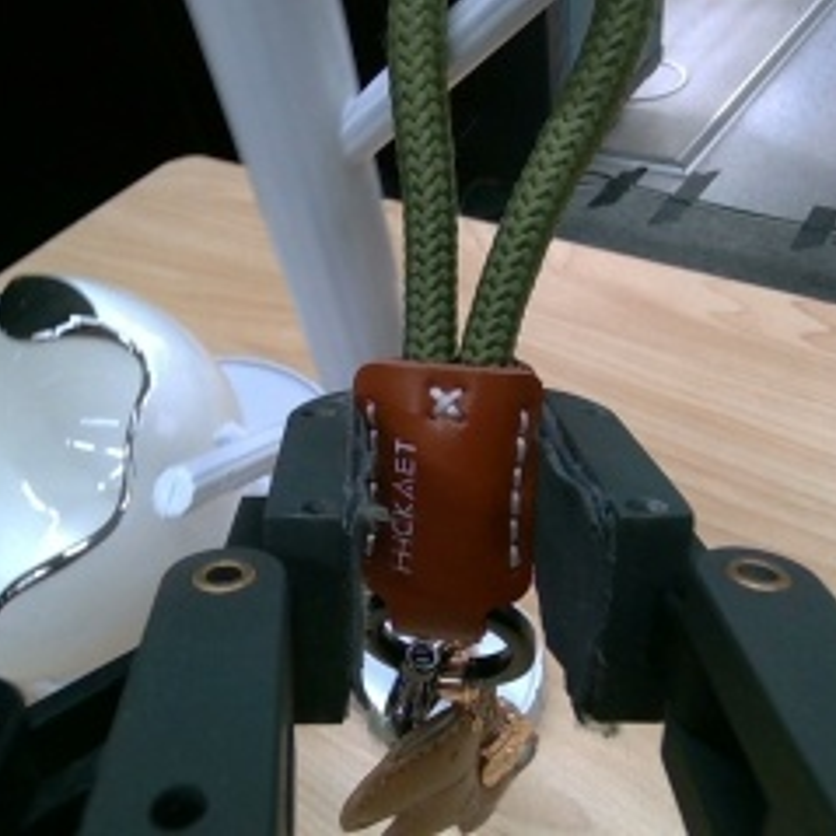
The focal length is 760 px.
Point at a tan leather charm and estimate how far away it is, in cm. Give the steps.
Pixel: (449, 421)
Endpoints: (447, 365), (447, 638)
Size in the image = 638 − 365 = 273 px
Actual size ≈ 3.1 cm
Depth = focal length × actual size ÷ size in the image = 760 × 3.1 ÷ 273 = 8.6 cm
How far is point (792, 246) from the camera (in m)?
1.295
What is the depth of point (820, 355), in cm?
31.1
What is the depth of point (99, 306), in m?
0.232
